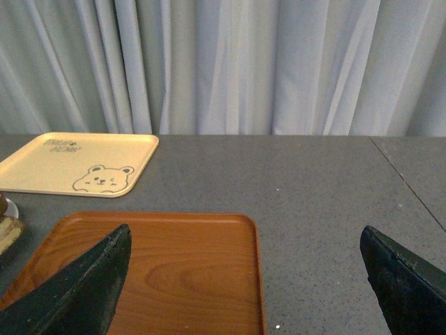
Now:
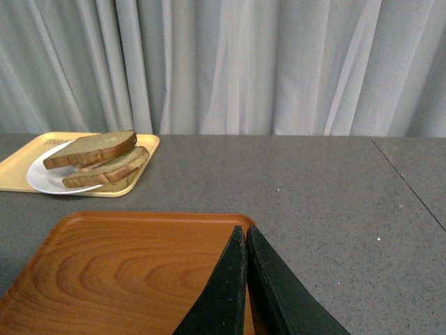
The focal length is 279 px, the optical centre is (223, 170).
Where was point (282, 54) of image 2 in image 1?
[281, 54]
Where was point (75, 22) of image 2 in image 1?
[74, 23]
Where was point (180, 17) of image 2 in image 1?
[179, 17]
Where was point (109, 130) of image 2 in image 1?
[108, 131]
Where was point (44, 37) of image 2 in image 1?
[43, 37]
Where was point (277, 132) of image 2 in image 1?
[276, 132]
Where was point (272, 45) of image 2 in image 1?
[271, 45]
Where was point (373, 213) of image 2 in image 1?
[372, 212]
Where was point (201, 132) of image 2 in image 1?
[200, 133]
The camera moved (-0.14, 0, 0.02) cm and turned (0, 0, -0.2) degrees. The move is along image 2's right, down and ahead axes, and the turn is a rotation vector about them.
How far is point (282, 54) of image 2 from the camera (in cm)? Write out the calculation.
Match in image 1: (281, 54)
Lens distortion: small
With the camera's turn undone = (281, 54) rotated by (0, 0, 0.2) degrees = (281, 54)
Disparity in x = 281 − 282 = -1 px, too small to triangulate
Depth ≈ 56.9 cm
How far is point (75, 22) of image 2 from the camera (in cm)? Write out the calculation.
Match in image 1: (74, 23)
Lens distortion: small
With the camera's turn undone = (74, 23) rotated by (0, 0, 0.2) degrees = (75, 22)
Disparity in x = 75 − 75 = 0 px, too small to triangulate
Depth ≈ 57.2 cm
